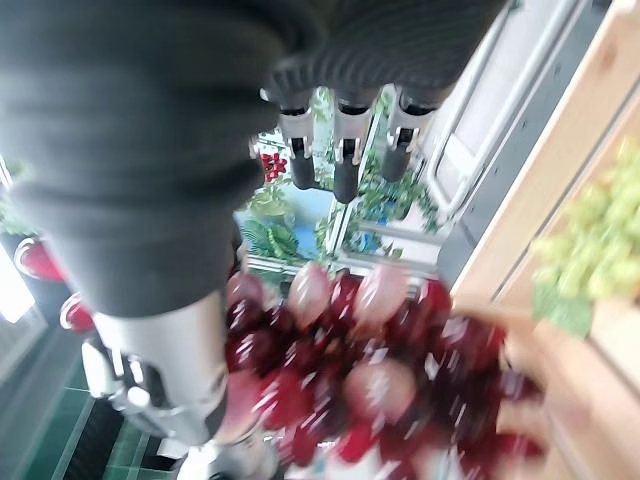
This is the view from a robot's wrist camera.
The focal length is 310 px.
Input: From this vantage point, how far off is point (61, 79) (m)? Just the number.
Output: 0.040
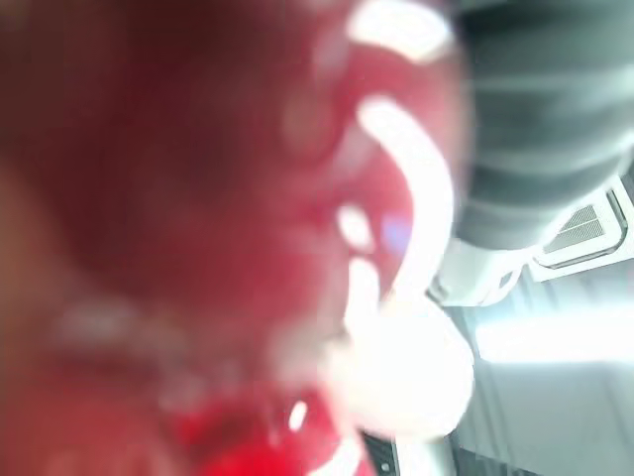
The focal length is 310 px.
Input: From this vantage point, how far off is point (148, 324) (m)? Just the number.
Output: 0.096
